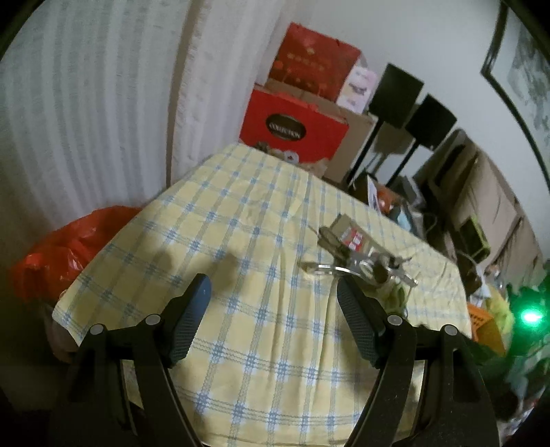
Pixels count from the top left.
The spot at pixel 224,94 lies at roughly 0.352 m from the camera.
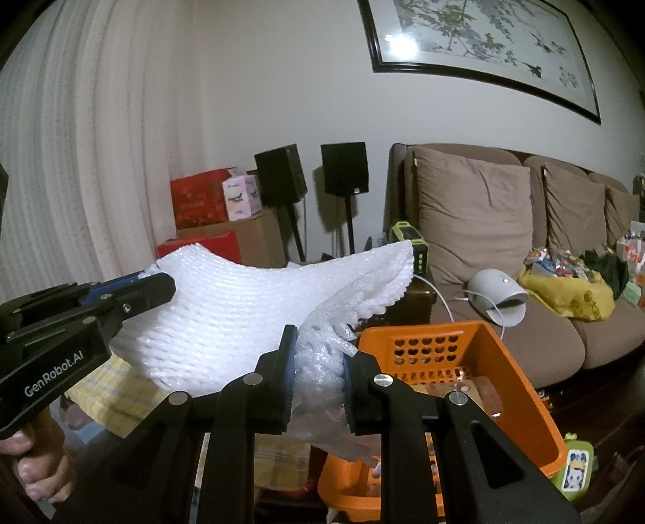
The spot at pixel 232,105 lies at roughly 1.026 m from the camera.
